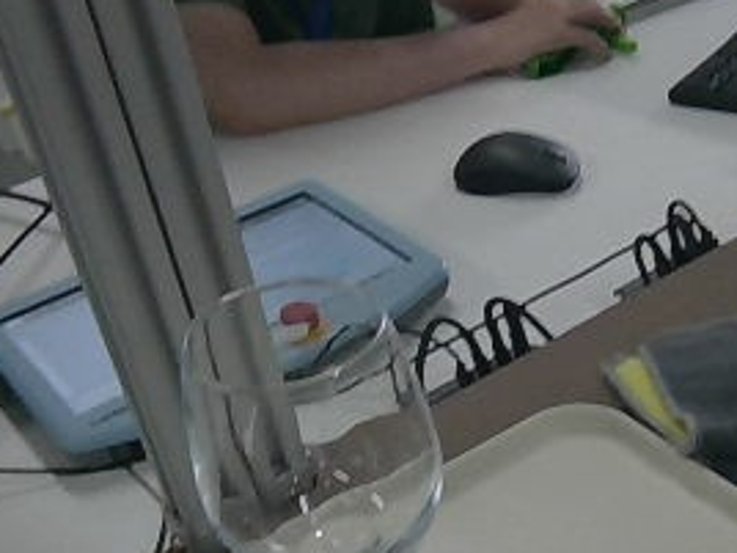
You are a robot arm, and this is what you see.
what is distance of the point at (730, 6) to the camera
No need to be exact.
Roughly 1382 mm
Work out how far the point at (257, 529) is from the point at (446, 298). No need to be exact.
Roughly 573 mm
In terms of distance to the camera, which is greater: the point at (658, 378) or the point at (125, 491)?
The point at (125, 491)
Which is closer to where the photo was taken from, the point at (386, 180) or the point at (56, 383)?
The point at (56, 383)
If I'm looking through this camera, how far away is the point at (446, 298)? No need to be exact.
Roughly 956 mm
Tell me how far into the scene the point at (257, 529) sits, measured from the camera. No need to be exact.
Roughly 393 mm
